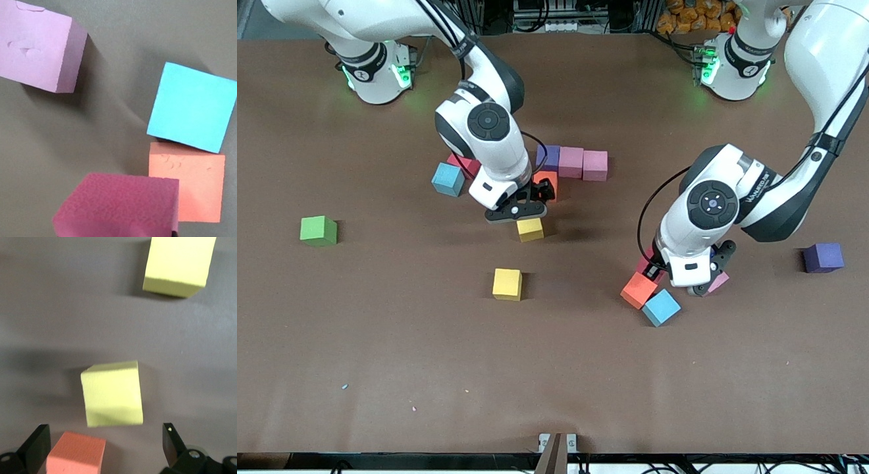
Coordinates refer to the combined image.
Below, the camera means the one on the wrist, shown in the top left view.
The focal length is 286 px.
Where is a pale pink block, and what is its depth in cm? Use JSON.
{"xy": [33, 44], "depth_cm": 22.4}
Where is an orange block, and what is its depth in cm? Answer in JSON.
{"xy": [186, 186], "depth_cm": 23.9}
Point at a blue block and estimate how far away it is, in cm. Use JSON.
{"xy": [193, 107], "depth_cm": 22.6}
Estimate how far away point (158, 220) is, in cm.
12.7
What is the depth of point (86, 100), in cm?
28.9
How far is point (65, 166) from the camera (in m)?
0.303
